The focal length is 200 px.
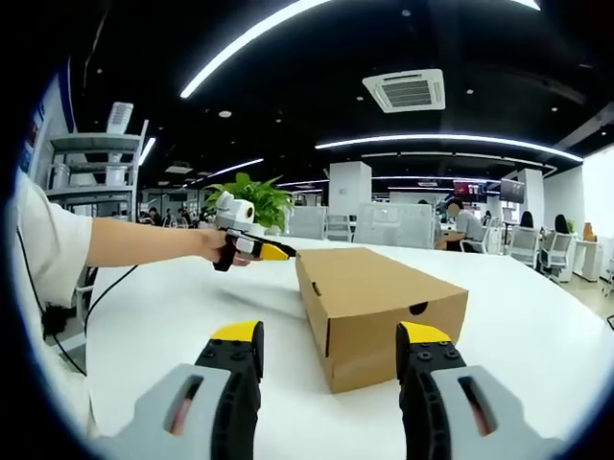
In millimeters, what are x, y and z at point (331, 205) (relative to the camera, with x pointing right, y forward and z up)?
(236, 5243, 745)

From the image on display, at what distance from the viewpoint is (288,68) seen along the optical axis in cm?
183.5

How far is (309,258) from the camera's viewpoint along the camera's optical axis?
0.341m

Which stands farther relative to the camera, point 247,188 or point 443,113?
point 443,113

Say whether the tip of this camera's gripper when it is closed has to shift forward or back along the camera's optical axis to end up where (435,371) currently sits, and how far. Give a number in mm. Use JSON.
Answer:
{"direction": "back", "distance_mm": 72}

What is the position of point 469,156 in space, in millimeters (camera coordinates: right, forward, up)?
(3768, 3889, 1988)

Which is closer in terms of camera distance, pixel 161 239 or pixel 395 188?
pixel 161 239

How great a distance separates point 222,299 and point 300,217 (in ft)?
5.887

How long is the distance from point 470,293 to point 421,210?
2.554 feet

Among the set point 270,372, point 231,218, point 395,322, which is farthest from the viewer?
point 231,218

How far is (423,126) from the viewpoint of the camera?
3.025m

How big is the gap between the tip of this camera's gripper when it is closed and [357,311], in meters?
0.029

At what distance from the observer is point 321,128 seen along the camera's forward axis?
3.569 m

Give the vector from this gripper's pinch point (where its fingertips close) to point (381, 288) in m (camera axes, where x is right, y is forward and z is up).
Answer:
(0.051, 0.074, -0.002)

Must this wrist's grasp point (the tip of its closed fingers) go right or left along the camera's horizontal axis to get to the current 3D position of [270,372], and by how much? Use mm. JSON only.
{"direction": "left", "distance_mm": 70}

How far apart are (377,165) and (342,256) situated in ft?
18.531

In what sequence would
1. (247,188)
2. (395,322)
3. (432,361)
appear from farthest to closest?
(247,188) > (395,322) > (432,361)

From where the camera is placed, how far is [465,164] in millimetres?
4437

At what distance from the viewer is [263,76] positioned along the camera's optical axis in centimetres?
194.2

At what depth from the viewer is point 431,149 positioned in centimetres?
425.3

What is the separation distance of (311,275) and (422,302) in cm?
13.8

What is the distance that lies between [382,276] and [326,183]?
209.10 inches

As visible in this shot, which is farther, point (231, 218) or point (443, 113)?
point (443, 113)

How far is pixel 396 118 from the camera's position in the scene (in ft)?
9.547

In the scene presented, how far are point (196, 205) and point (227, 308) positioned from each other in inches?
237.00

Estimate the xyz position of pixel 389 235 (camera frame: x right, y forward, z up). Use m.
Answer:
(0.382, 1.120, -0.006)

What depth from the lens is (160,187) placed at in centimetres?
460.6
